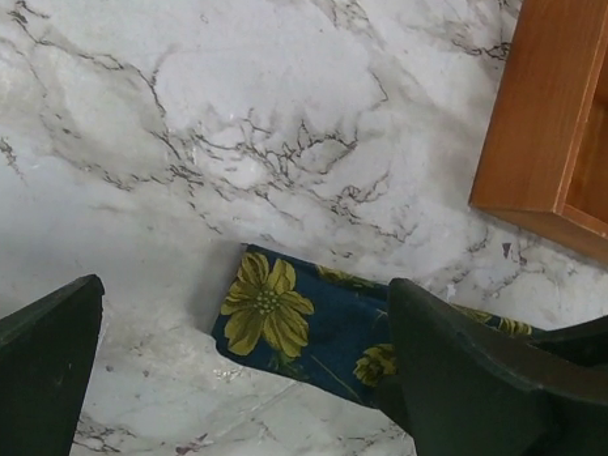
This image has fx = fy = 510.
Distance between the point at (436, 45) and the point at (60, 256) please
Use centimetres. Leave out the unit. 19.7
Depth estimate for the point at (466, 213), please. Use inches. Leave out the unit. 10.9
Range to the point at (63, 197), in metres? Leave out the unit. 0.176
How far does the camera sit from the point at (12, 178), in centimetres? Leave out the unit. 16.7
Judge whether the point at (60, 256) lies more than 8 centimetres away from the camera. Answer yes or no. yes
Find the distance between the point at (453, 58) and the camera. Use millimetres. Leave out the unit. 261
